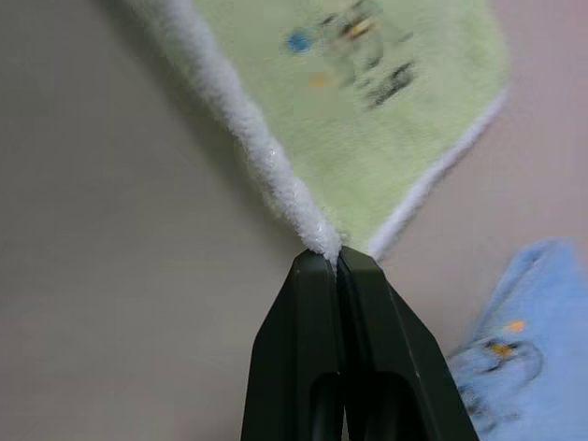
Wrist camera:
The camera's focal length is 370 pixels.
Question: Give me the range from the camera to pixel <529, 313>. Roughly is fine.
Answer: 8 inches

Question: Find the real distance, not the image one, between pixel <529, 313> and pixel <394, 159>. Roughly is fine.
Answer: 5 inches

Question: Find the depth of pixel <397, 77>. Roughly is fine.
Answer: 7 inches

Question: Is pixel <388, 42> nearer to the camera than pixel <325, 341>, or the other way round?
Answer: pixel <325, 341>

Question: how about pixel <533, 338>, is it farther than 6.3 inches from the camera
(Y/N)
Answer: Y

